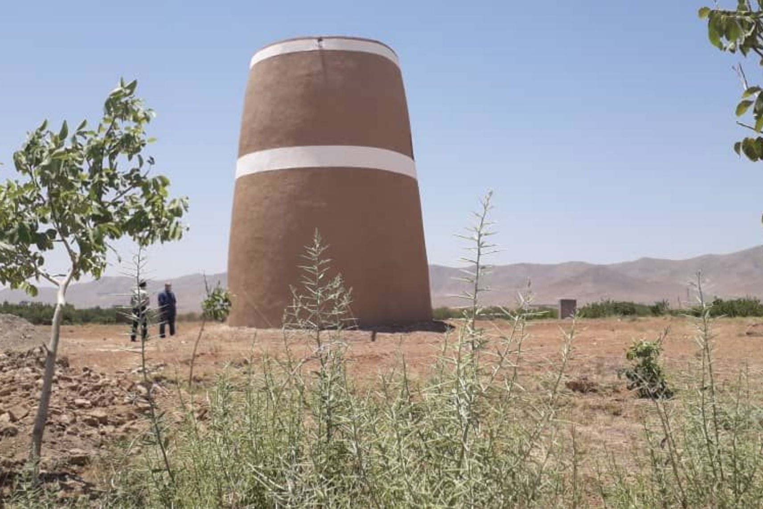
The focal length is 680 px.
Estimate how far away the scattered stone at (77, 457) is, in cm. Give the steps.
Edges: (68, 457), (90, 457)
Physical size ≈ 19.9 cm
Apparent size = 90 - 68 = 22 px
Depth = focal length × physical size / apparent size = 680 × 19.9 / 22 = 615.1 cm
